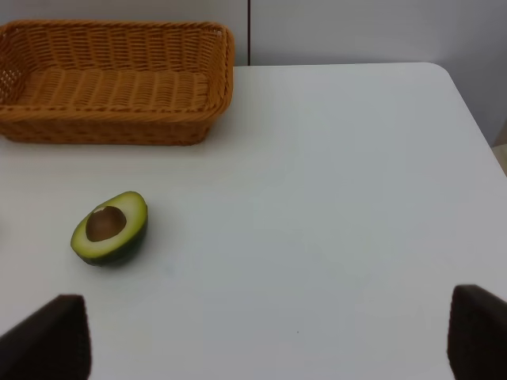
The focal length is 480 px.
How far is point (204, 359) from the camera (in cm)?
39.2
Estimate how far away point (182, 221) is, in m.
0.489
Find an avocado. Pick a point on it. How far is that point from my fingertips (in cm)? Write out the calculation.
Where the fingertips would meet: at (265, 310), depth ≈ 12.0 cm
Avocado: at (112, 228), depth ≈ 42.9 cm
Forward = object depth - fingertip depth = 42.9 - 12.0 = 30.9 cm
Right of the fingertips ≈ -12.9 cm
Down from the fingertips ≈ 0.3 cm
Straight-line distance = √(forward² + right² + down²) = √(30.9² + (-12.9)² + 0.3²) = 33.5 cm
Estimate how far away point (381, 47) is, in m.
0.699
